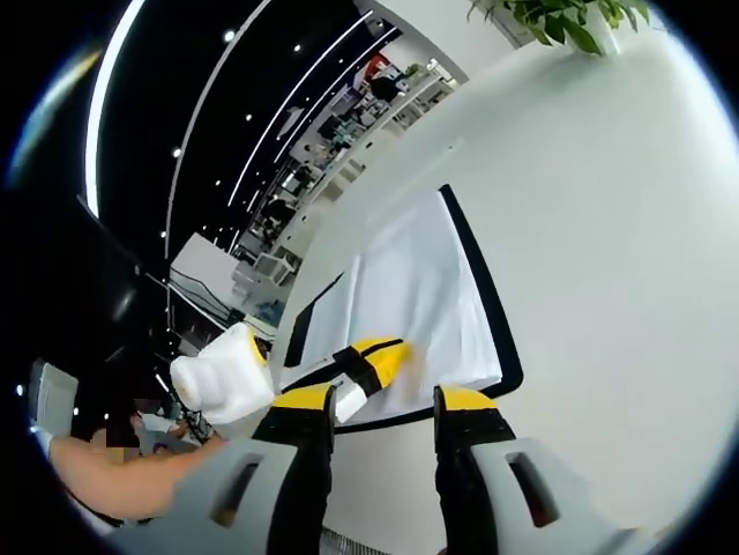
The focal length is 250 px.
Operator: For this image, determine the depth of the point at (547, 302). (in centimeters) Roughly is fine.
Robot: 15 cm.
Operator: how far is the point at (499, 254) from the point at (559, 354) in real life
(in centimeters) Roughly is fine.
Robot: 11 cm.
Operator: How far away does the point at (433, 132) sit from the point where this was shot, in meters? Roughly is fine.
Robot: 0.59 m.
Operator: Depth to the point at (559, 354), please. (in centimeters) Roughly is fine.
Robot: 12 cm.
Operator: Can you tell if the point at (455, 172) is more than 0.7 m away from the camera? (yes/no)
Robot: No.
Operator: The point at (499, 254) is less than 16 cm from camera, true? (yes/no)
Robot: No.
